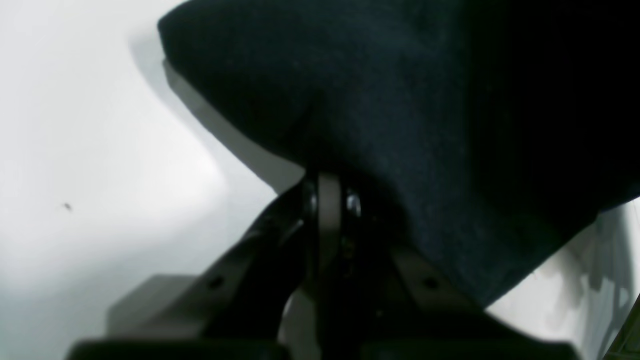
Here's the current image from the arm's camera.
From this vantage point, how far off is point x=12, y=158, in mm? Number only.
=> 85
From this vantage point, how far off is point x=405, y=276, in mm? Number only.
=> 65
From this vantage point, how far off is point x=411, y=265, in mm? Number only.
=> 69
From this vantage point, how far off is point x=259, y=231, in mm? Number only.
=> 79
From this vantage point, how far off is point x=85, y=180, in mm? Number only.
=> 93
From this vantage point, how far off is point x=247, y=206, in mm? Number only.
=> 111
